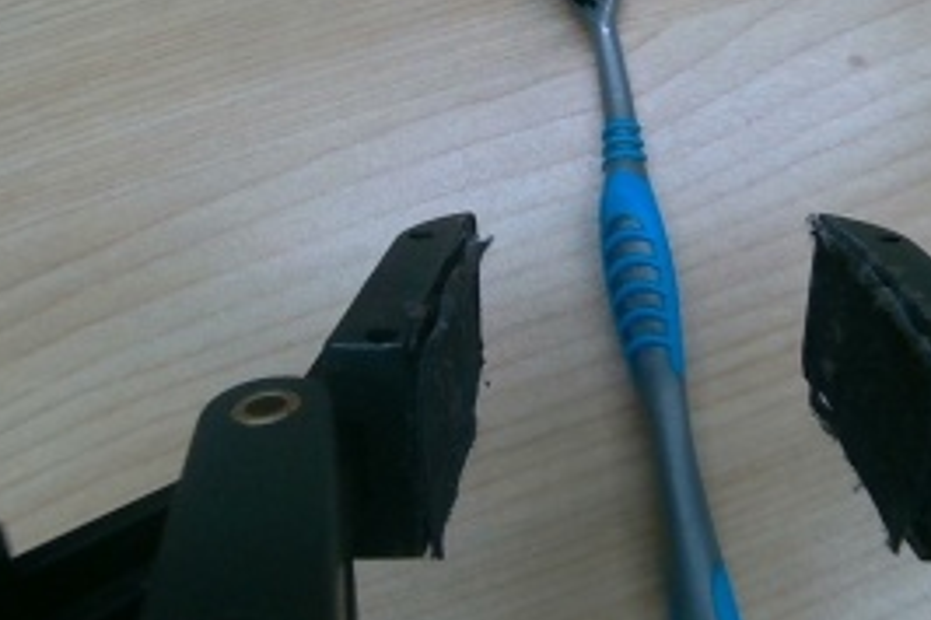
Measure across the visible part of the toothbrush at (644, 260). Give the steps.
True span ~ 1.2 cm
Edge pixels: (605, 268), (671, 255)
Span in the image = sqrt((671 - 605)**2 + (268 - 255)**2) = 67 px
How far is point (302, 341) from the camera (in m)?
0.15
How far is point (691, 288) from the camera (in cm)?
14.5
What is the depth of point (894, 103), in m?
0.15
